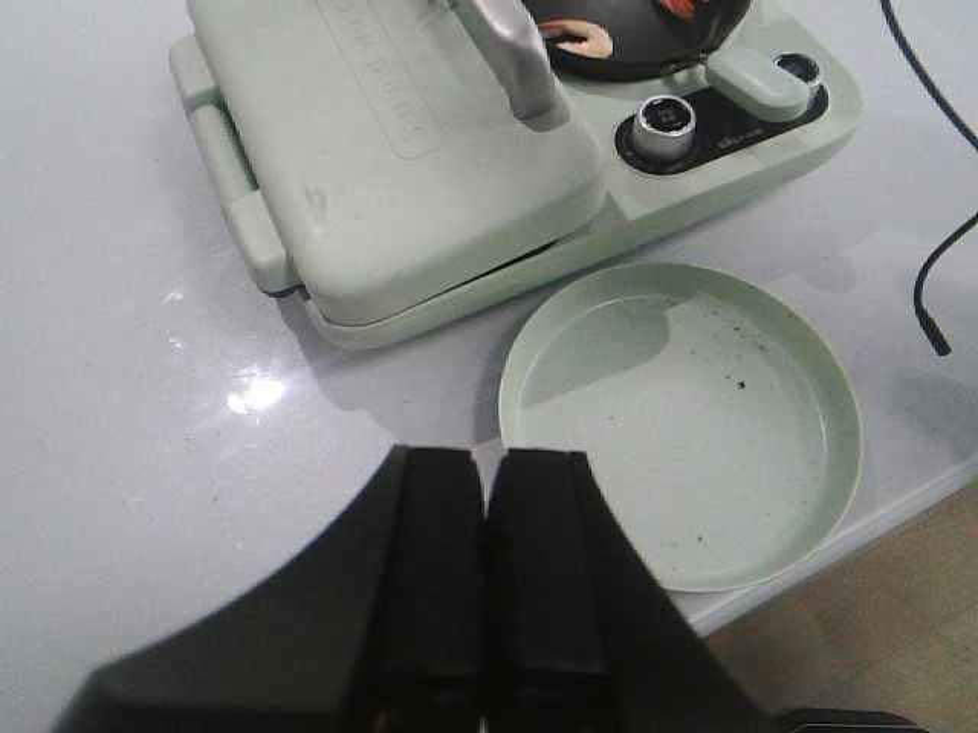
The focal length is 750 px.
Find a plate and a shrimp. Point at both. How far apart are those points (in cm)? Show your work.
Plate: pixel (708, 403), depth ≈ 40.8 cm
Shrimp: pixel (596, 45), depth ≈ 47.5 cm
Difference across the image ≈ 22.6 cm
Depth difference = 47.5 − 40.8 = 6.7 cm
Total distance = √(difference across the image² + depth difference²) = √(22.6² + 6.7²) = 23.6 cm
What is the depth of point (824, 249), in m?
0.463
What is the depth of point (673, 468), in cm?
39.0
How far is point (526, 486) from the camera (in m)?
0.103
